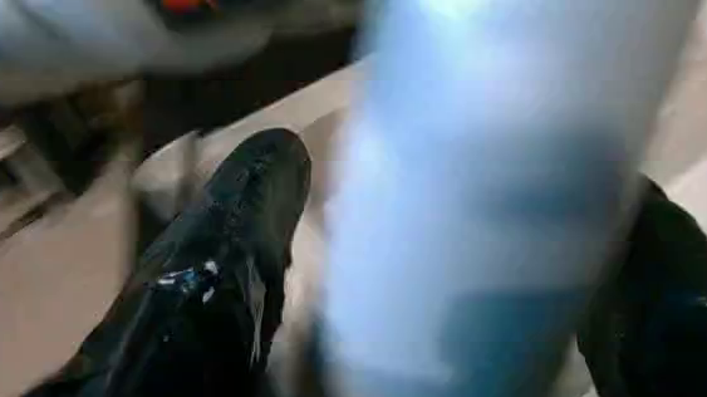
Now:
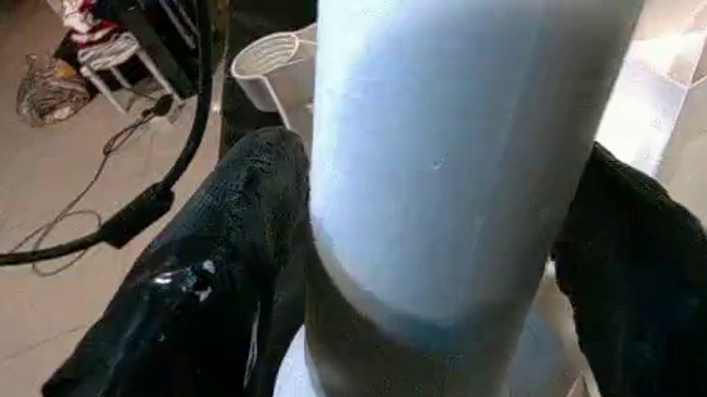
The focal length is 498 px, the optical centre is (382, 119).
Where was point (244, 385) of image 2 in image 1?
on the gripper
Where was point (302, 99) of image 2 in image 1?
hidden
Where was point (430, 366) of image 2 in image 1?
out of view
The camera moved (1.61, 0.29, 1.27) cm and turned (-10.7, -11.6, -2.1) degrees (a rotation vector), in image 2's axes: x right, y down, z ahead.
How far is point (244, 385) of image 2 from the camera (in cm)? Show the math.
Same point in image 1: it moves with the camera, so can't triangulate
Depth by eye ≈ 6.5 cm
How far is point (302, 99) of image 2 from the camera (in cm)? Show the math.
Same point in image 1: hidden, so can't triangulate
Depth by eye ≈ 34.2 cm
